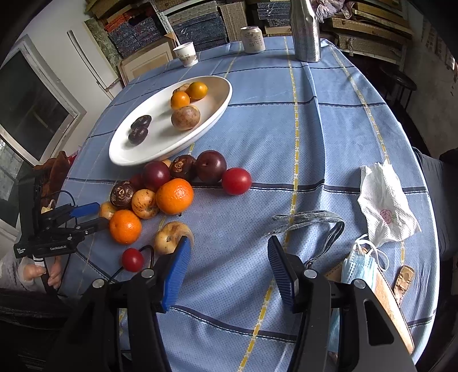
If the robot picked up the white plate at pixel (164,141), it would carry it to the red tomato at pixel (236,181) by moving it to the right in the frame.
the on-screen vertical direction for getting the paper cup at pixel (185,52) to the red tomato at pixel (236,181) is down
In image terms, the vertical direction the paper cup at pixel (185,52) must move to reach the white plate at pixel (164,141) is down.
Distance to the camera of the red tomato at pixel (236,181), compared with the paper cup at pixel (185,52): closer.
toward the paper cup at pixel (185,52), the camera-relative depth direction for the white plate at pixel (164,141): farther
